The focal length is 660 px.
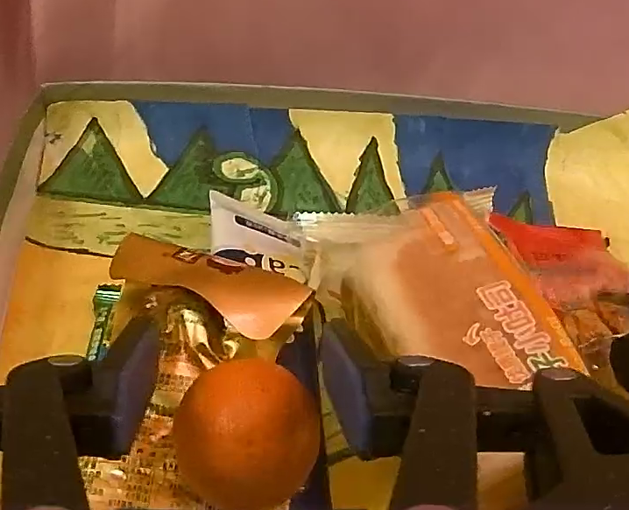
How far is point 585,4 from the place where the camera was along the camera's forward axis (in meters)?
0.343

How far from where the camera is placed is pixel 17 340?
0.652 feet

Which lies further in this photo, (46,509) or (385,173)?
(385,173)

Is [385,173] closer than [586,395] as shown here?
No

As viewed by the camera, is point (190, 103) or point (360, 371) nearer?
point (360, 371)

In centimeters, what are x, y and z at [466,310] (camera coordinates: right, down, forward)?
(4.2, 1.6, 17.8)

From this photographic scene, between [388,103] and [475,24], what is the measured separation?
0.236 feet

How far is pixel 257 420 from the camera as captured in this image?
0.139 m

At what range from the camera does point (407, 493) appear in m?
0.070

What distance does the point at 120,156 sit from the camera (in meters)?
0.284

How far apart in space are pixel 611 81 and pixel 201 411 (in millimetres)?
347

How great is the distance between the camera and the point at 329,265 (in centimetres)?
21.5

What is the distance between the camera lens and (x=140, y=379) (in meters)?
0.117

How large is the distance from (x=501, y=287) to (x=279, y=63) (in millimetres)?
178

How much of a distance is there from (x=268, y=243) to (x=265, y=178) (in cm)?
7.2

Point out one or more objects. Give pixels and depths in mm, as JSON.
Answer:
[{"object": "wrapped cake", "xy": [461, 300], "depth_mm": 181}, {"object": "orange", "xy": [246, 436], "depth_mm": 138}, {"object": "white sachet", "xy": [255, 239], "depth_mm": 235}, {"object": "tan sachet", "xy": [224, 282], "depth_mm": 197}, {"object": "gold foil packet", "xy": [185, 335], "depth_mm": 183}]

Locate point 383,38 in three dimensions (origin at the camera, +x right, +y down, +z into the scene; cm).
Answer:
(3.7, -10.9, 32.1)

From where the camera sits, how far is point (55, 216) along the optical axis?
0.834ft
